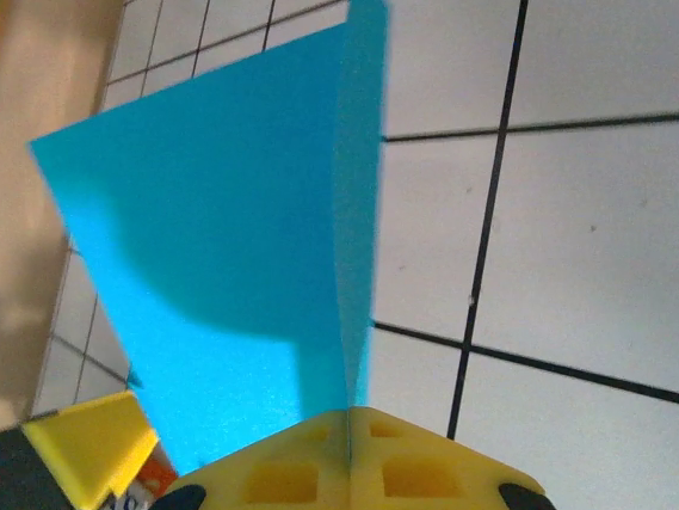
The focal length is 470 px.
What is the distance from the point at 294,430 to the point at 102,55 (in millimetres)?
678

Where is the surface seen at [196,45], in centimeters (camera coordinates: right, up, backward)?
(-13.0, 19.0, -42.7)

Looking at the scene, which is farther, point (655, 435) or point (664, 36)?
point (664, 36)

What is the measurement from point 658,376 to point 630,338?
0.049 ft

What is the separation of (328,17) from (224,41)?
0.13 metres

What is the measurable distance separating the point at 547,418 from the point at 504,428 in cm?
1.8

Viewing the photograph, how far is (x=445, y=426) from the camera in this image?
21.1 centimetres

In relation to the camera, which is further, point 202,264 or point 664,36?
point 664,36

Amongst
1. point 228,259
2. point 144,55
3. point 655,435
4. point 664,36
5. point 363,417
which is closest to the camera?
point 363,417

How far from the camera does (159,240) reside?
0.11 meters

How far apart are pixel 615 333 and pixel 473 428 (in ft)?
0.23

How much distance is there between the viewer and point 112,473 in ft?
0.51

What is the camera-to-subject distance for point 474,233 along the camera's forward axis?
0.22 metres

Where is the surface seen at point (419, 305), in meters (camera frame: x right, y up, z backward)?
(0.039, -0.024, -0.230)

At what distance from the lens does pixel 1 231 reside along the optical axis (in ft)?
1.82

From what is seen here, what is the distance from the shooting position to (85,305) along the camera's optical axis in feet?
1.61

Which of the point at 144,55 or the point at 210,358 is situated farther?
the point at 144,55

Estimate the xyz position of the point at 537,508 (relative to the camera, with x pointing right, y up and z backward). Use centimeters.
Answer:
(2.4, -3.1, -5.7)

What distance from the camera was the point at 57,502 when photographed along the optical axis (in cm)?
14.6

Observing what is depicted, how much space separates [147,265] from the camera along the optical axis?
11.7 centimetres

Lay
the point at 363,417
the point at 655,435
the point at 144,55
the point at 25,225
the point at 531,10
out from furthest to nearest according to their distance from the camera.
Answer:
the point at 25,225 > the point at 144,55 > the point at 531,10 > the point at 655,435 > the point at 363,417

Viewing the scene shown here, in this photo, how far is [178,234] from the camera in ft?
0.37

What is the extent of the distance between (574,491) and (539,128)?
14.7 centimetres
